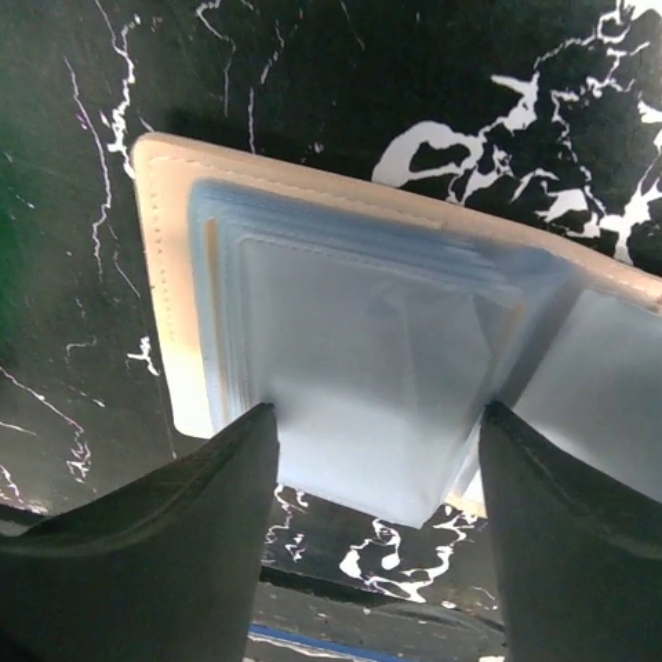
- Which edge of the photo, left or right, is the tan card holder @ <160, 276> farther from?
A. right
B. left
- A
- Would the part of the tan card holder @ <160, 276> survive a crop that discards the right half of the image?
A. yes
B. no
- A
